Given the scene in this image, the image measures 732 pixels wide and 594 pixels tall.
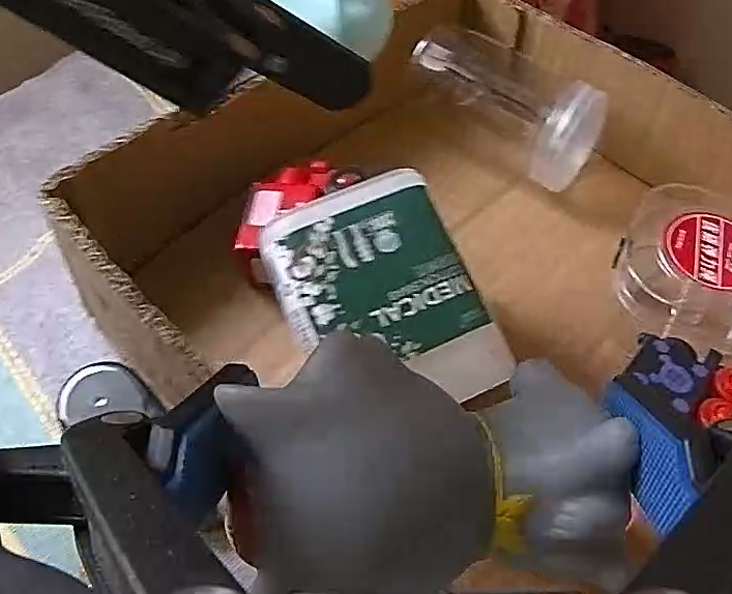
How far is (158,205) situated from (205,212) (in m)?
0.029

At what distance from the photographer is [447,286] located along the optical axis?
0.850 feet

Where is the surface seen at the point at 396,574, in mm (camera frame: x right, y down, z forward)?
(4, 43, 115)

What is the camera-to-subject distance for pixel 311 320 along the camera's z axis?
0.254 meters

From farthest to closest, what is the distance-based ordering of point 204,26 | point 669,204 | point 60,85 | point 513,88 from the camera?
point 60,85
point 513,88
point 669,204
point 204,26

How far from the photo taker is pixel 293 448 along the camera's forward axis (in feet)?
0.370

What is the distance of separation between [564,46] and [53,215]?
0.252 metres

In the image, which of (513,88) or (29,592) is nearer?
(29,592)

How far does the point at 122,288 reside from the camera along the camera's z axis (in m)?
0.248

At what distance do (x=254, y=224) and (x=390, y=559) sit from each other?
0.700 ft

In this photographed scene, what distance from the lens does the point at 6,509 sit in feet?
0.297

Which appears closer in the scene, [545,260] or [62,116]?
[545,260]

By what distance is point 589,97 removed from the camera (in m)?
0.332

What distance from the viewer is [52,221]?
275 millimetres

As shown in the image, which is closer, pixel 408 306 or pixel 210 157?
pixel 408 306

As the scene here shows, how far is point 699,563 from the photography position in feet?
0.209

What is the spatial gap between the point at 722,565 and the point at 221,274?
0.288 metres

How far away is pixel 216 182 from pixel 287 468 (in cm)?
24.9

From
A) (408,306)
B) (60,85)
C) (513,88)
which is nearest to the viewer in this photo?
(408,306)

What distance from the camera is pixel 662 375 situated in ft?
0.843

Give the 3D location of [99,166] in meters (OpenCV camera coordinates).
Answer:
(-0.106, -0.049, 0.289)

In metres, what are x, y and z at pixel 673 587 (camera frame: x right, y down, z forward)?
(0.026, 0.026, 0.061)

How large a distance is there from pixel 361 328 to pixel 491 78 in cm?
20.1
